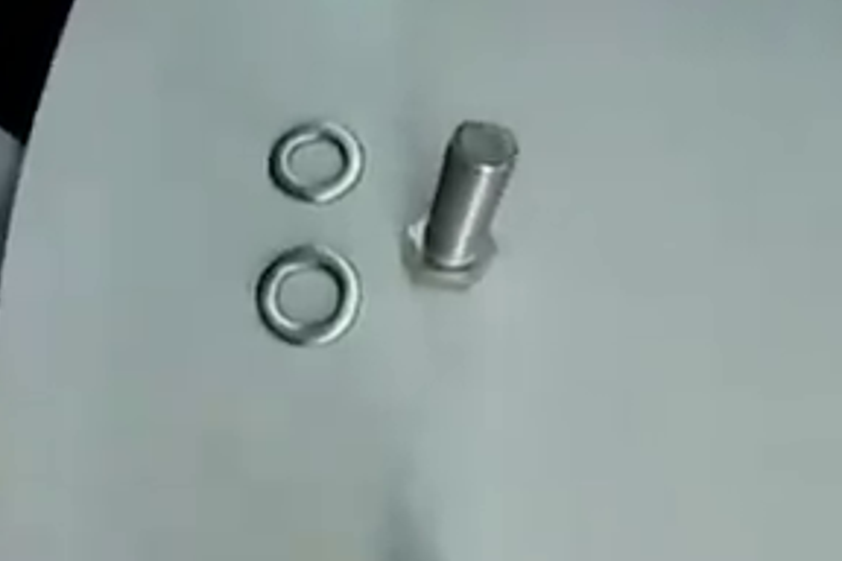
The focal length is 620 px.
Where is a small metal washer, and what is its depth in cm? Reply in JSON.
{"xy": [308, 258], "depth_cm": 21.3}
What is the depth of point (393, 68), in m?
0.25
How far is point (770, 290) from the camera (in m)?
0.24
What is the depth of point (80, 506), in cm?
17.8
